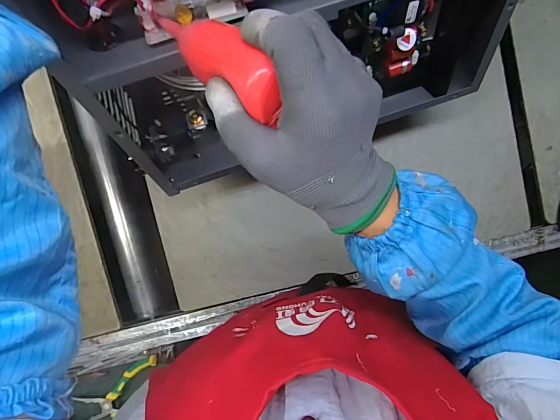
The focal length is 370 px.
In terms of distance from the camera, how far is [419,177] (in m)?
0.306

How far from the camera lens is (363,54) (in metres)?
0.418

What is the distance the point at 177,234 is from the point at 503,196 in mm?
547

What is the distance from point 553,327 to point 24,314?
1.157ft

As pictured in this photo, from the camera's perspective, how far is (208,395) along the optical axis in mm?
243

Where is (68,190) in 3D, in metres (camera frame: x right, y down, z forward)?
(-0.325, -0.025, 0.627)

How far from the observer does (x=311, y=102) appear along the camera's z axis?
20.0 centimetres

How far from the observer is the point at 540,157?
0.598 m

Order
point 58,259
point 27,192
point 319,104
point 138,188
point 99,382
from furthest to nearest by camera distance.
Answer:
point 138,188 > point 99,382 > point 58,259 > point 27,192 > point 319,104

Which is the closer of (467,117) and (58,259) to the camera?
(58,259)

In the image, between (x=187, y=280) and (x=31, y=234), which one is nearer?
(x=31, y=234)

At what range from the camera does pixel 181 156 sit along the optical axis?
1.632 feet

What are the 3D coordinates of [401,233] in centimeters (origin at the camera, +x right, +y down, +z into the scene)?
(8.9, 1.7, 25.8)

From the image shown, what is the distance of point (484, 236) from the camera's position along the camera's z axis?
0.598 metres

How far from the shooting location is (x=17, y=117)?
8.90 inches

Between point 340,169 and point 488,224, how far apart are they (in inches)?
19.42

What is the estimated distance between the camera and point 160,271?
65.7cm

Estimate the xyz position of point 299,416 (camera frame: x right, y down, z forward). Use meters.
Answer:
(0.012, 0.122, 0.207)

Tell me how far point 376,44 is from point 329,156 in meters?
0.237

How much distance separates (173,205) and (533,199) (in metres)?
0.607

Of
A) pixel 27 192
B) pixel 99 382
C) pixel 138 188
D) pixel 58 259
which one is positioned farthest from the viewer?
pixel 138 188

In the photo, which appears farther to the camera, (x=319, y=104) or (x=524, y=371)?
(x=524, y=371)

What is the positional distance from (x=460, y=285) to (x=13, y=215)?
298mm
